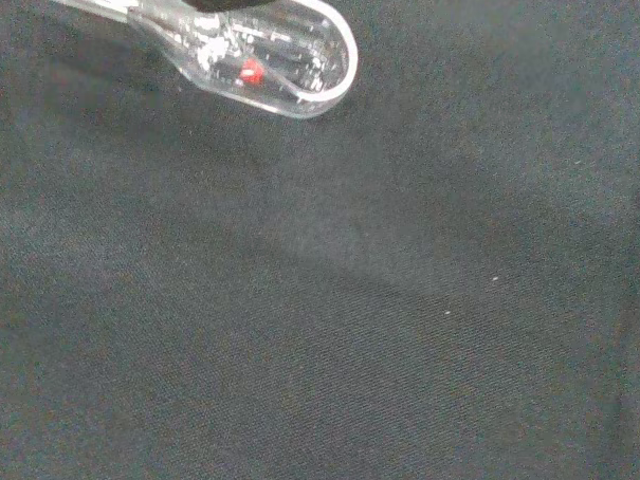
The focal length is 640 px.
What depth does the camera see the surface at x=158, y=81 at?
210 mm

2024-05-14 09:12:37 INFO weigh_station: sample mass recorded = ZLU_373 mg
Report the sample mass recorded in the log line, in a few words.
ZLU_373 mg

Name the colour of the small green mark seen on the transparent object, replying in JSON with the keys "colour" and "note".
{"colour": "red", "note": "The small mark is red, not green."}

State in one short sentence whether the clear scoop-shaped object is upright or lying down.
It is lying down on its side or back.

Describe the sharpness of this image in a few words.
Slightly soft and grainy

